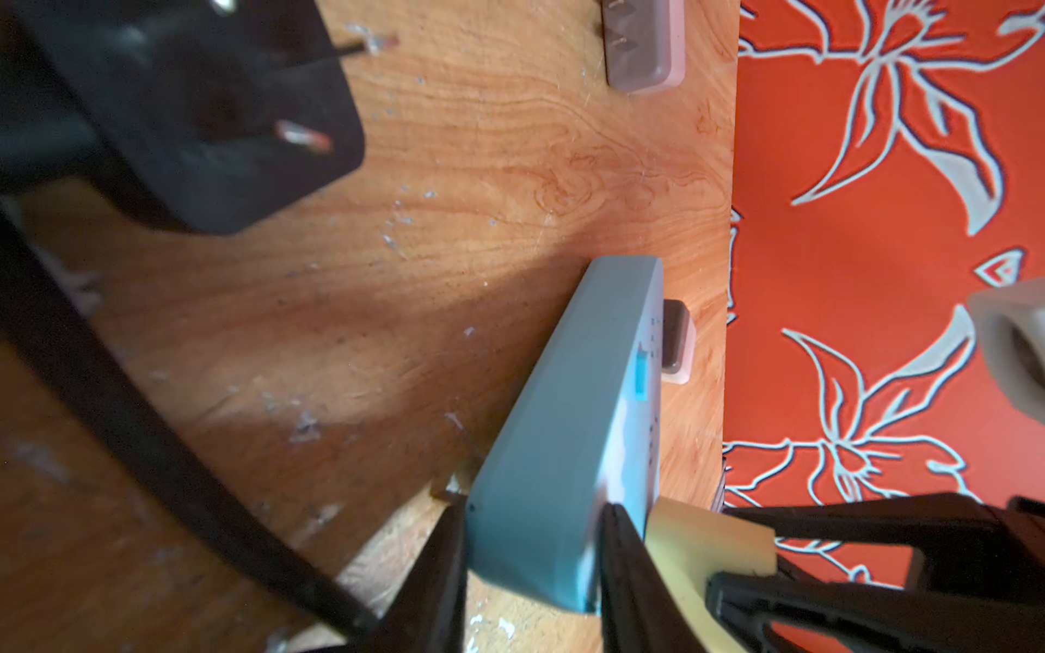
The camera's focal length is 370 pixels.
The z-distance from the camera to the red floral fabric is 42.4 cm.
